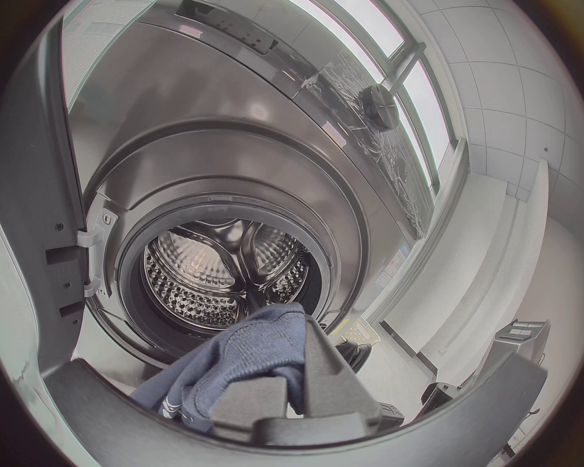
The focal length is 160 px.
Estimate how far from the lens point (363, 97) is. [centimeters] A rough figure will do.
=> 13 cm
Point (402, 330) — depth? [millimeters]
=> 1557 mm
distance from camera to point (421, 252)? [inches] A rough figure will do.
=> 60 in
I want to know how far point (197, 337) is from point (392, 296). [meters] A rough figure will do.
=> 2.00 m
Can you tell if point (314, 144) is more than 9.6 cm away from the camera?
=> Yes
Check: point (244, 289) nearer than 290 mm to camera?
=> No
